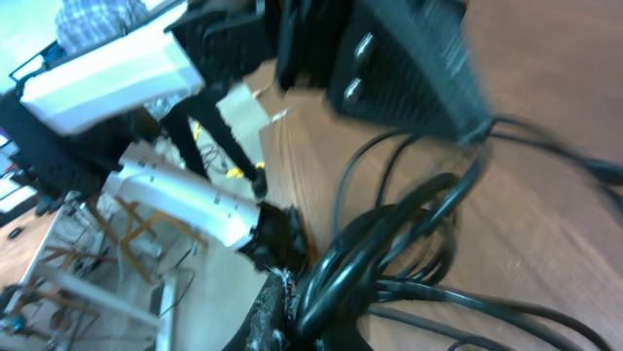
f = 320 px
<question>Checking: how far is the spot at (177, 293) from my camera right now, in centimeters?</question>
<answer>Roughly 206 cm from the viewpoint.</answer>
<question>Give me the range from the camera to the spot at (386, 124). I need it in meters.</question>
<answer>Estimated at 0.14 m.</answer>
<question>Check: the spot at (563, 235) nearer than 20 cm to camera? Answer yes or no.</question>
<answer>No</answer>
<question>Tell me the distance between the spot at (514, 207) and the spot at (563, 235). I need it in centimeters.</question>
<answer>About 7 cm, straight-line.</answer>
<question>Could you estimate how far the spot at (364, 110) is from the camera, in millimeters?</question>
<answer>Depth: 155 mm.</answer>
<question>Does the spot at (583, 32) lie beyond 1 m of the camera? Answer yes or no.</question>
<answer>No</answer>
